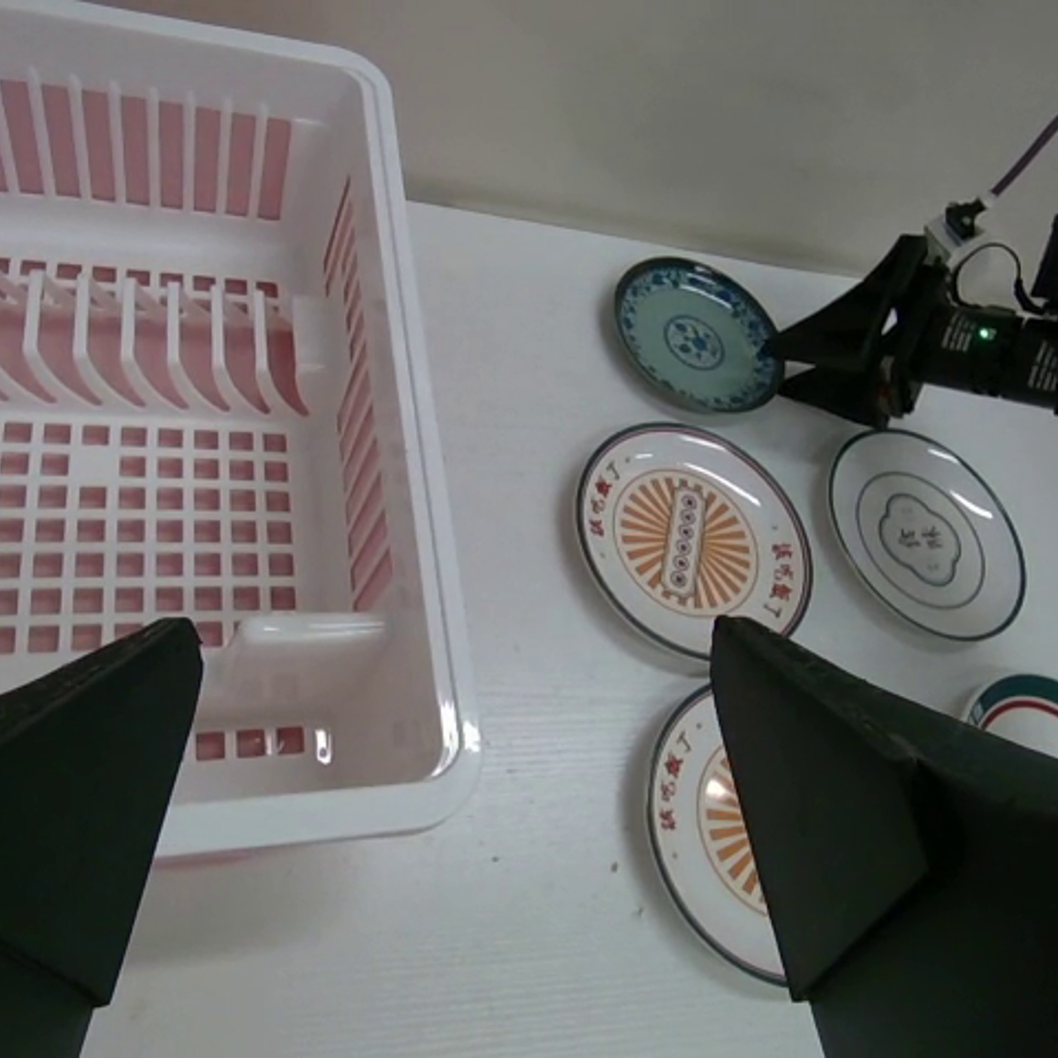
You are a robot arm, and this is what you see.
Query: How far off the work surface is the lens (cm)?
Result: 47
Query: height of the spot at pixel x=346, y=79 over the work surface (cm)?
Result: 15
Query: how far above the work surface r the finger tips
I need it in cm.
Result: 33
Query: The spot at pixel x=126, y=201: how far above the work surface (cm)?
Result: 4
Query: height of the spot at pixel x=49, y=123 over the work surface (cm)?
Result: 9
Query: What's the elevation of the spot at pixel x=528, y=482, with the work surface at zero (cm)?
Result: 0
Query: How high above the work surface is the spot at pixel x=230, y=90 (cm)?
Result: 12
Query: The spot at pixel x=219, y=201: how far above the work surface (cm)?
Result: 5
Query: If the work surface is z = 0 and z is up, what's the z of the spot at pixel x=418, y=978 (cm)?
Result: 0
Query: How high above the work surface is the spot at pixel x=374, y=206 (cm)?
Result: 15
